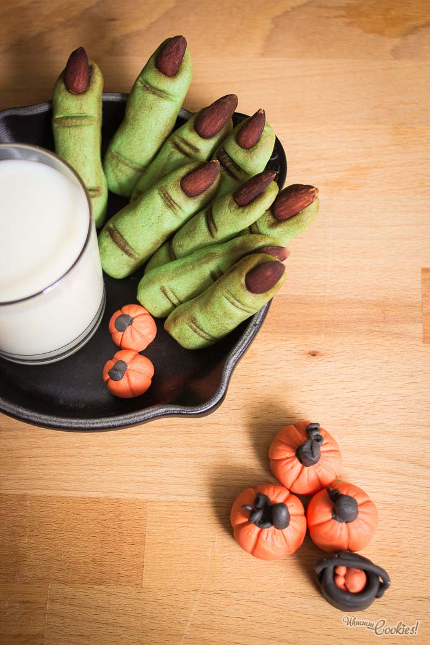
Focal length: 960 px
Where along the depth axis is the small orange pumpkin @ (268, 521), counting from the camera?
a) 45.7 centimetres
b) 87.3 centimetres
a
I want to know how far the green witch finger cookie @ (82, 126) is from the camera.
a) 97.2 centimetres
b) 21.3 centimetres
c) 45.5 centimetres
d) 207.6 centimetres
c
Is pixel (381, 160) less than 30 centimetres away from where the picture was taken?
a) Yes
b) No
b
Please determine how far apart the brown almond @ (292, 201) and the small orange pumpkin @ (268, 521) are.
a) 7.2 centimetres
b) 15.2 centimetres
c) 10.4 centimetres
d) 4.9 centimetres
b
I'd like to know the distance between the green witch finger cookie @ (82, 126) and pixel (393, 524).
a) 37.7 centimetres
b) 25.2 centimetres
b
Which is closer to the camera if you compare pixel (40, 32) and the brown almond @ (292, 201)?
a) pixel (40, 32)
b) the brown almond @ (292, 201)
b
Pixel (393, 524) is how far from the camera?
a) 49.2 centimetres
b) 94.3 centimetres
a
How much is the distance from pixel (40, 32) to pixel (381, 160)?
a) 20.7 centimetres
b) 31.3 centimetres
a
